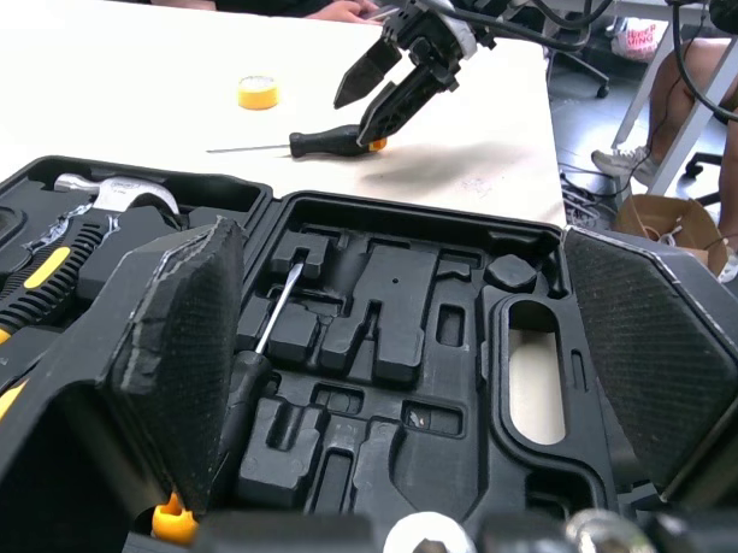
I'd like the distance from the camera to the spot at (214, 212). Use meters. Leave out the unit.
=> 0.309
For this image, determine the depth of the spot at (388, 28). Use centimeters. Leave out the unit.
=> 36.3
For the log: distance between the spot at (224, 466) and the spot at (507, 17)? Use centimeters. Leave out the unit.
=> 34.5
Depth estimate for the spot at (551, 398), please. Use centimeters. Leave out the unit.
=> 23.0
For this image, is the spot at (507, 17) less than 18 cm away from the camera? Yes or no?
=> No
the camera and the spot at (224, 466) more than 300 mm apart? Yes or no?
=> No
